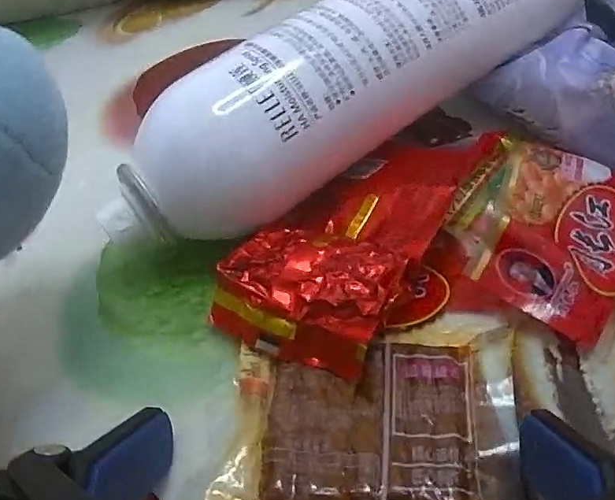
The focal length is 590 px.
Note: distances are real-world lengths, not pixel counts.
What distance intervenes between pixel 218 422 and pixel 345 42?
0.125 meters

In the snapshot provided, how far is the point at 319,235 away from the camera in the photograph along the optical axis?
188mm

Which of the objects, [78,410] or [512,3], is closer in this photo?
[78,410]

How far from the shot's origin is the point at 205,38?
0.318 m

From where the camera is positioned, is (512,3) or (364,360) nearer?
(364,360)

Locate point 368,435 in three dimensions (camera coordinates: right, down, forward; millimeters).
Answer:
(16, 50, 152)

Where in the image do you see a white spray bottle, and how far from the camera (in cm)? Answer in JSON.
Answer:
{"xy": [349, 70], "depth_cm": 18.4}

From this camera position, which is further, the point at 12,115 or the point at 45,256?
the point at 45,256

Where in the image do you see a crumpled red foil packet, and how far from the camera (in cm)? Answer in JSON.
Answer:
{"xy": [317, 287], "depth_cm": 17.0}

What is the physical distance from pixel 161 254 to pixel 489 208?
0.115 metres

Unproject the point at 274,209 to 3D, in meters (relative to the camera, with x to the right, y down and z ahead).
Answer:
(-0.010, -0.013, 0.183)

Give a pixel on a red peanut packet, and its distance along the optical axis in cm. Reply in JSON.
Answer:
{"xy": [553, 251], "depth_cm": 18.2}

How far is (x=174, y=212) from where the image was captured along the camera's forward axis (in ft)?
0.581

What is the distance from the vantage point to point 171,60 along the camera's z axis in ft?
0.991

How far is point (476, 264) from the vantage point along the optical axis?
7.04 inches

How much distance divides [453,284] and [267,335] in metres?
0.063

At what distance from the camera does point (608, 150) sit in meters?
0.211

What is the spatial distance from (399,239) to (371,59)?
2.37 inches

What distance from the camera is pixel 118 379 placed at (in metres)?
0.169

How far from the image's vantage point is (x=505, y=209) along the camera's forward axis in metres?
0.195
